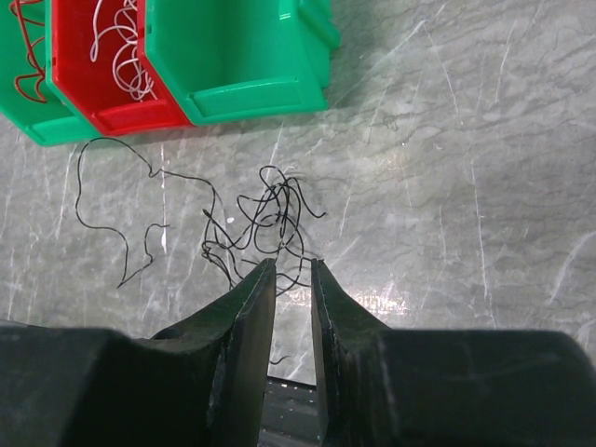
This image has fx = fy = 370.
How far from the camera would you say pixel (128, 188) is, in m? Roughly is fine. Answer in a sentence.
In this image, the depth of pixel (128, 188) is roughly 0.39 meters.
How far from the camera would you say pixel (467, 184) is, in m? Roughly is fine. Answer in a sentence.
In this image, the depth of pixel (467, 184) is roughly 0.24 meters.
How far from the camera would you say pixel (4, 278) is, in m? Roughly is fine. Answer in a sentence.
In this image, the depth of pixel (4, 278) is roughly 0.53 meters.
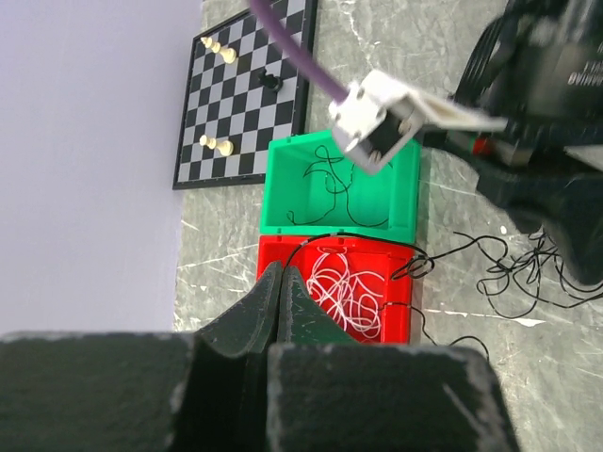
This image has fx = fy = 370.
How far from the camera would you say pixel (179, 320) is, in m? Roughly is fine. Answer in a sentence.
In this image, the depth of pixel (179, 320) is roughly 0.69 meters.
How far from the camera would you say pixel (392, 304) is, in m? Roughly is fine. Answer in a sentence.
In this image, the depth of pixel (392, 304) is roughly 0.38 meters.
How far from the camera would you say pixel (597, 117) is, in m? Roughly is fine. Answer in a sentence.
In this image, the depth of pixel (597, 117) is roughly 0.17 meters.
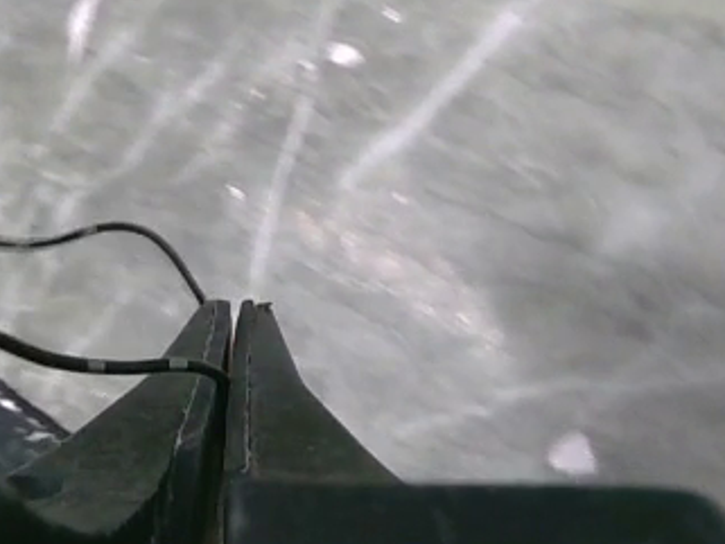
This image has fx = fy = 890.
How far from the camera would you say pixel (68, 308) is, in m? Roughly is fine. Answer in a sentence.
In this image, the depth of pixel (68, 308) is roughly 0.26 meters.
How far from the camera would you say pixel (556, 220) is, in m? Roughly is fine. Answer in a sentence.
In this image, the depth of pixel (556, 220) is roughly 0.20 meters.
How far from the camera would you say pixel (301, 37) is, in m? Roughly is fine. Answer in a sentence.
In this image, the depth of pixel (301, 37) is roughly 0.22 meters.
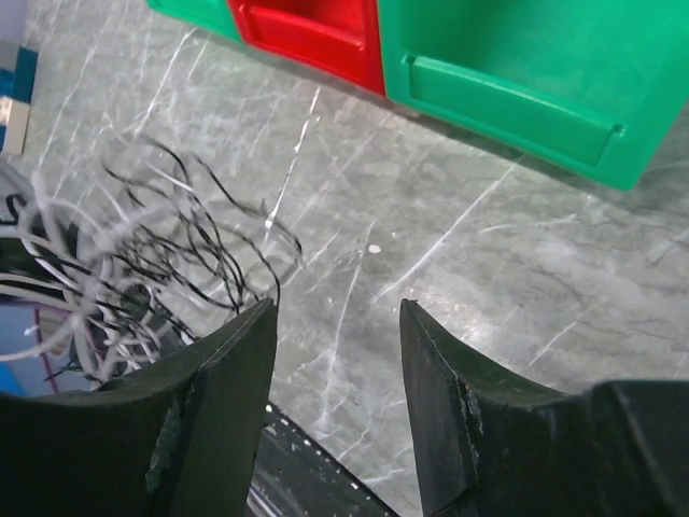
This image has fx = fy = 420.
How far from the camera would you say pixel (81, 187) is, in m? Roughly is fine. Answer in a sentence.
In this image, the depth of pixel (81, 187) is roughly 0.45 meters.
How far from the camera would you say pixel (602, 153) is, in m? Roughly is fine. Answer in a sentence.
In this image, the depth of pixel (602, 153) is roughly 0.16 meters.
How far from the camera would you say pixel (359, 497) is, in m? Roughly is fine. Answer in a sentence.
In this image, the depth of pixel (359, 497) is roughly 0.26 meters.
